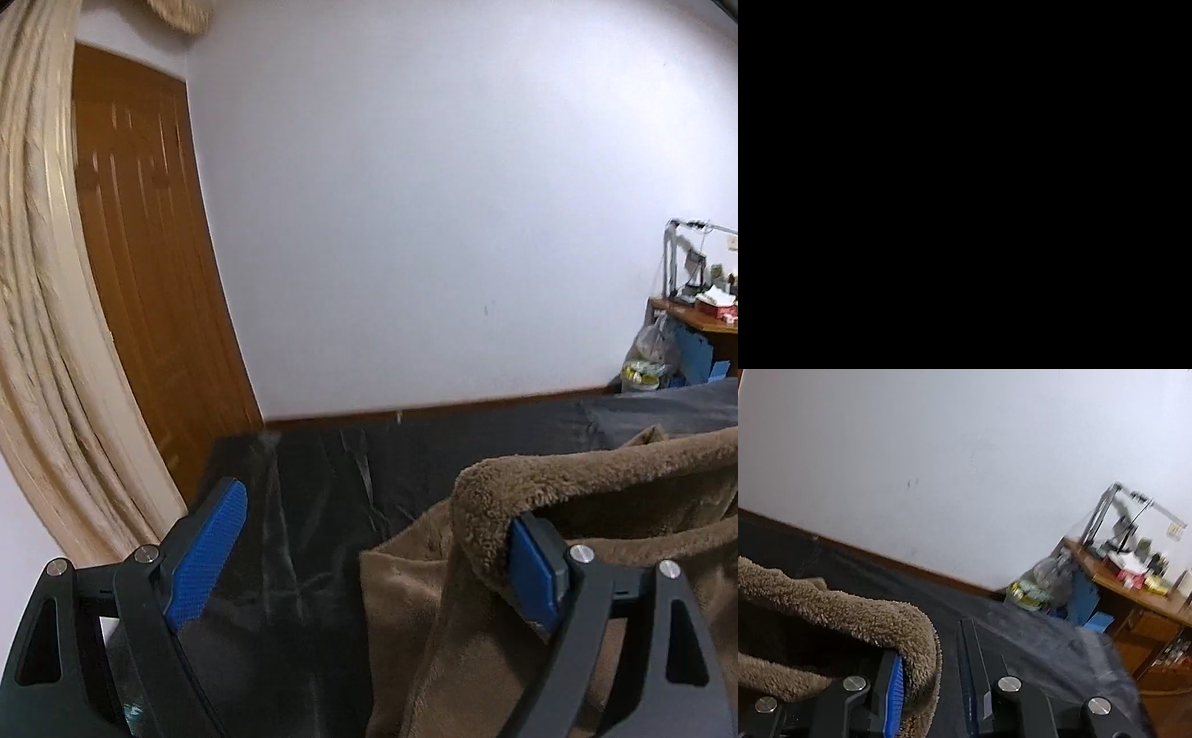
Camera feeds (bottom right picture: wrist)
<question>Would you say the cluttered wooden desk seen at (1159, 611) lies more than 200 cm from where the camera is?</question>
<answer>Nope</answer>
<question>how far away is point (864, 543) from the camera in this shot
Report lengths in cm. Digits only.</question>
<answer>160.6</answer>
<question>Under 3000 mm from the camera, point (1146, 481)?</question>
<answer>Yep</answer>
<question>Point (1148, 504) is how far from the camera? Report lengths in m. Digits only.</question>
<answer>1.496</answer>
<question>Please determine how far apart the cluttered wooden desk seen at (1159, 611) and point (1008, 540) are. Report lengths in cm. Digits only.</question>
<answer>93.3</answer>
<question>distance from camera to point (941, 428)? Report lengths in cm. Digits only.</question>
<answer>135.8</answer>
